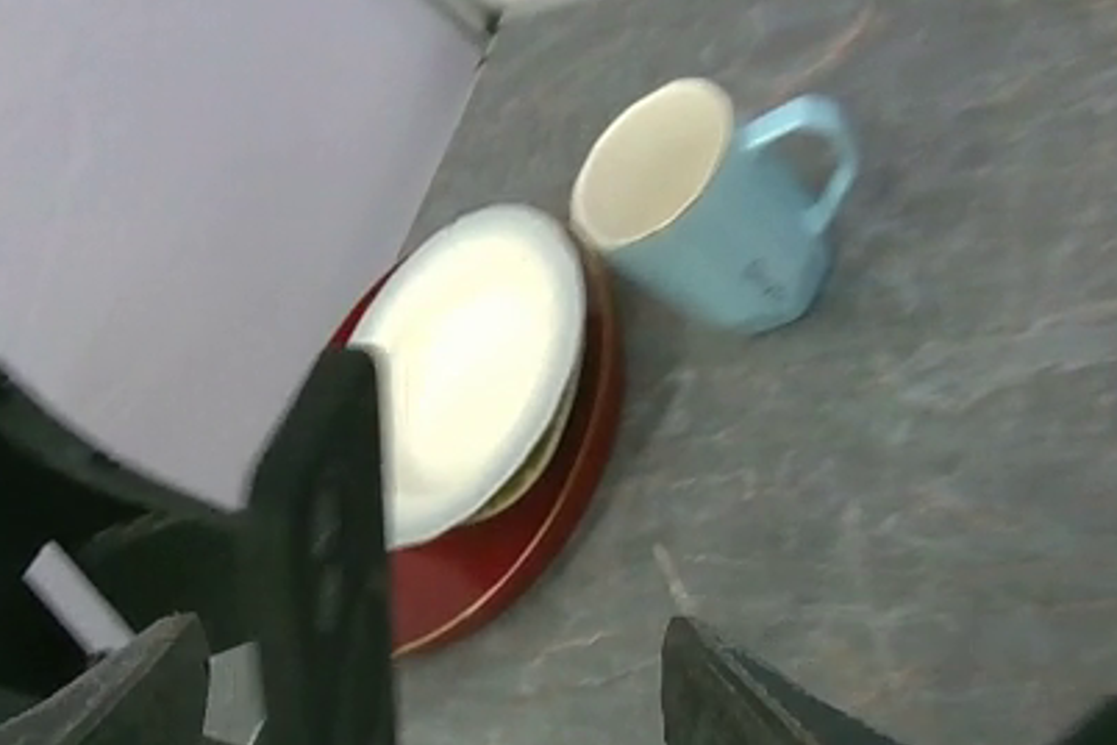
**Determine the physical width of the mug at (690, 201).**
About 113mm, judging by the image.

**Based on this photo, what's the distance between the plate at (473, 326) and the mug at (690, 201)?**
It comes to 212mm.

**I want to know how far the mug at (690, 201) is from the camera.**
Roughly 450mm.

